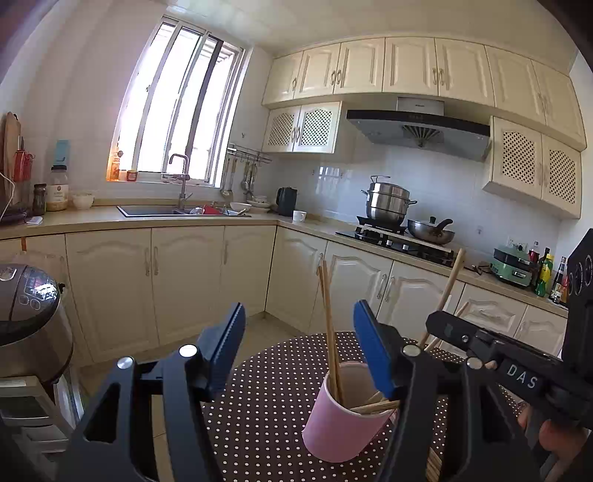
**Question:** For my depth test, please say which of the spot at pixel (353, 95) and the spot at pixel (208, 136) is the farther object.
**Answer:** The spot at pixel (208, 136)

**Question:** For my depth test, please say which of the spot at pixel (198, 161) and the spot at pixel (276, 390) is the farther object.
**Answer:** The spot at pixel (198, 161)

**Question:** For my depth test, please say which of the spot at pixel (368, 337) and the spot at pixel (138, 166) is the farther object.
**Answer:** The spot at pixel (138, 166)

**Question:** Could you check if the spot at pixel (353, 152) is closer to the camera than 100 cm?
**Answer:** No

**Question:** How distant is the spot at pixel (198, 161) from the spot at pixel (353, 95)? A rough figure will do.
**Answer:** 131 cm

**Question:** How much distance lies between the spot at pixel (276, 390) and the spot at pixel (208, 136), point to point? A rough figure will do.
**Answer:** 193 cm

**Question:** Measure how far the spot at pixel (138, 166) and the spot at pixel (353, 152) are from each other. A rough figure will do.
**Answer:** 169 cm

